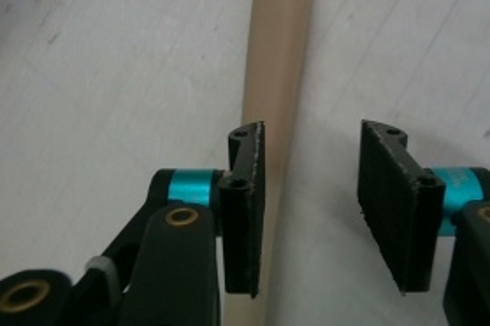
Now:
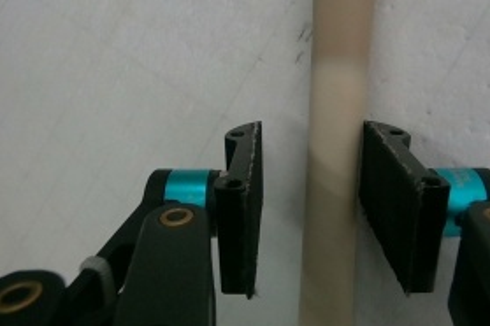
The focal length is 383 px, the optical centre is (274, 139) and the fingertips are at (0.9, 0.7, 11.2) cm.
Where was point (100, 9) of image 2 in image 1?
[97, 97]
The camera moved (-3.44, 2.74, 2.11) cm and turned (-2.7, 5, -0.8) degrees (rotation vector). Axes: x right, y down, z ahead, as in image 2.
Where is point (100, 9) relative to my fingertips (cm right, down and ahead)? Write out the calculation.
In image 1: (97, 97)
Lens distortion: small
Without the rotation = (97, 97) rotated by (2.7, -5, 0.8) degrees = (54, 73)
Parallax in y = 73 - 9 = 64 px
Pixels from centre = 73 - 139 = -66 px
Depth = (focal length × move down - pixels from centre × move ahead) / parallax = (383 × 2.74 - (-66) × 2.11) / 64 = (1049.42 - (-139.26)) / 64 = 1188.68 / 64 = 18.6 cm
Right of the camera = (x - centre x) × depth / focal length = (100 - 274) × 18.6 / 383 = -8.5 cm
Down from the camera = (y - centre y) × depth / focal length = (9 - 139) × 18.6 / 383 = -6.3 cm
Offset = (right, down, depth) - fingertips = (-8.5, -6.3, 18.6) - (0.9, 0.7, 11.2) = (-9.4, -7.0, 7.4) cm
If I closed now, would that point be between the fingertips? no
